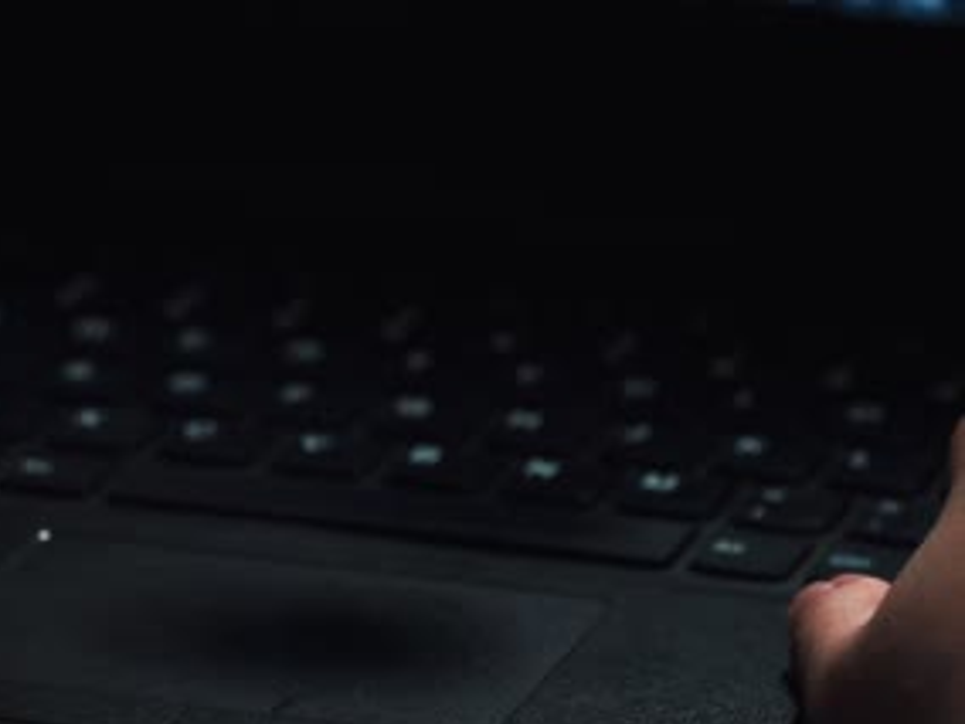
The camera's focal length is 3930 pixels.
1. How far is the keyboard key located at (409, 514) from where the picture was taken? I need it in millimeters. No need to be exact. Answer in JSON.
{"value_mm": 627}
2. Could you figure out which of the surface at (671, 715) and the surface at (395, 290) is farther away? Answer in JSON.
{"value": "surface at (395, 290)"}
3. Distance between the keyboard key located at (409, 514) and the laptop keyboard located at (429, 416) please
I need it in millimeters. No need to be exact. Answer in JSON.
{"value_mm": 36}
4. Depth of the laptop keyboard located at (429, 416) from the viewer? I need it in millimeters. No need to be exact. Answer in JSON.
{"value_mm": 658}
